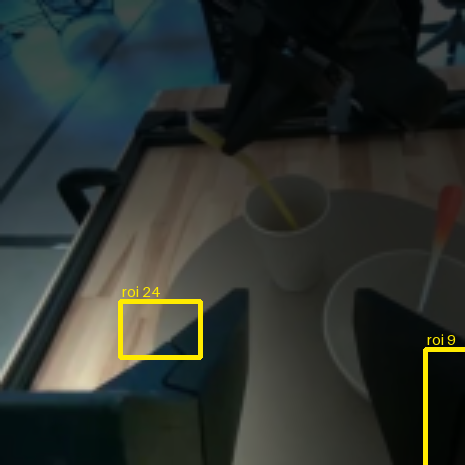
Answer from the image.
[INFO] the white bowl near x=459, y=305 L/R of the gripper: Right
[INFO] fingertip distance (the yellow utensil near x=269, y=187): 316 mm
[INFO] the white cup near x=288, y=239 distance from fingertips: 277 mm
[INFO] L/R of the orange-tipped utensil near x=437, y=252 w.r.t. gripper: Right
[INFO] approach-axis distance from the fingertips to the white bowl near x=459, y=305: 233 mm
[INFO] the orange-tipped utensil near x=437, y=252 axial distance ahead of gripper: 253 mm
